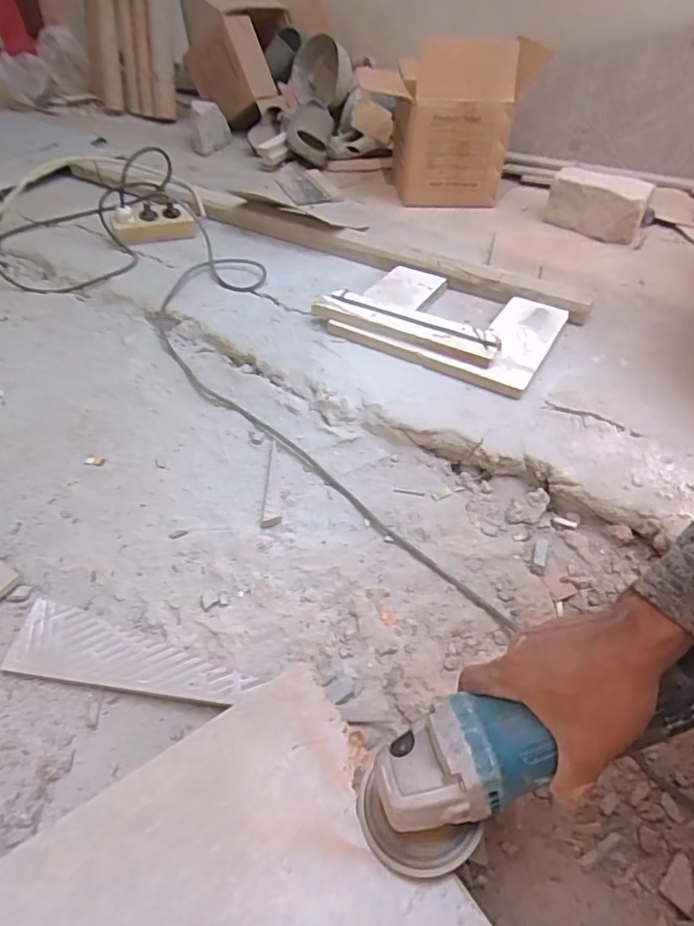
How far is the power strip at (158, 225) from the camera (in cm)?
112.0
